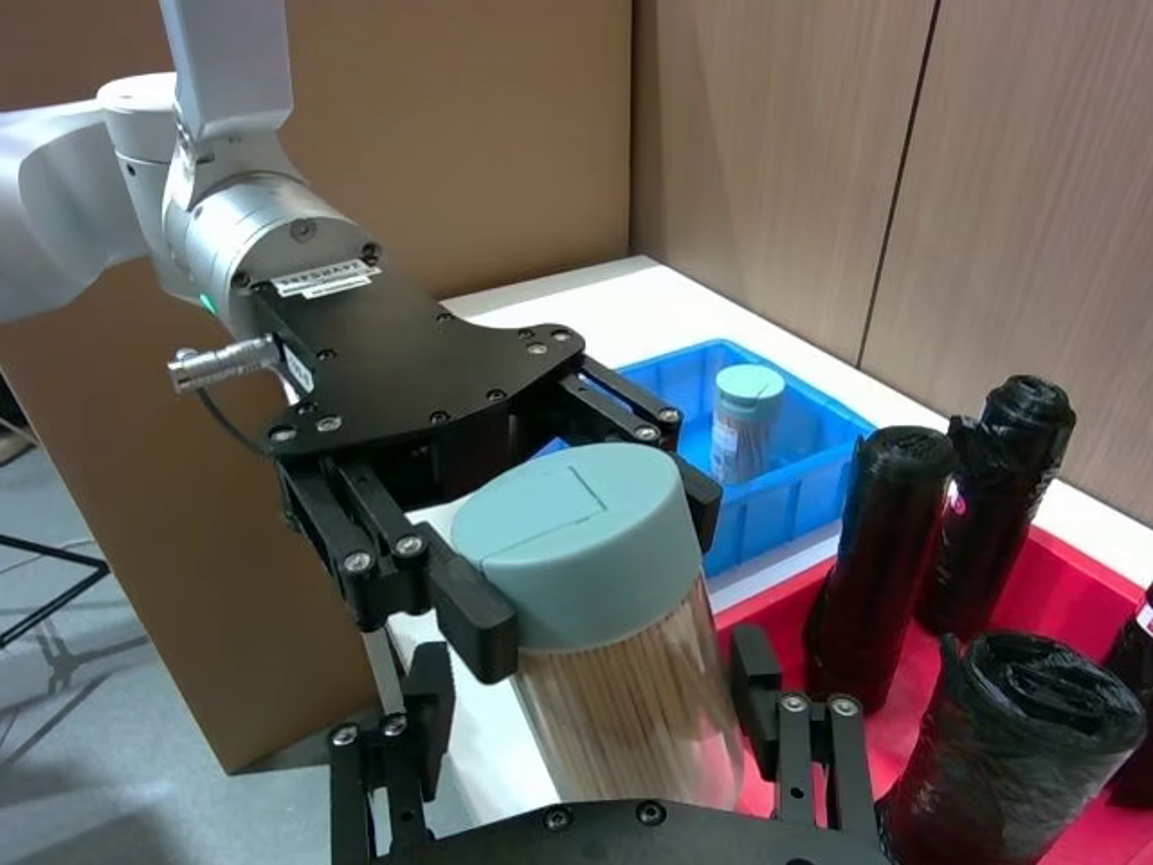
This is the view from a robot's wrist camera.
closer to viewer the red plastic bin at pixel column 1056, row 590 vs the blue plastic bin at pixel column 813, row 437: the red plastic bin
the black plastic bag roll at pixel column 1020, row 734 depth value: 0.200 metres
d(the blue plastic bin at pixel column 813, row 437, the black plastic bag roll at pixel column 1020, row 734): 0.341 metres
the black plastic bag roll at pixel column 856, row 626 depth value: 0.347 metres
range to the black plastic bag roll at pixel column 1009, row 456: 0.349 metres
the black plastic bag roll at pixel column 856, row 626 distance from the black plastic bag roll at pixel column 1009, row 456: 0.114 metres
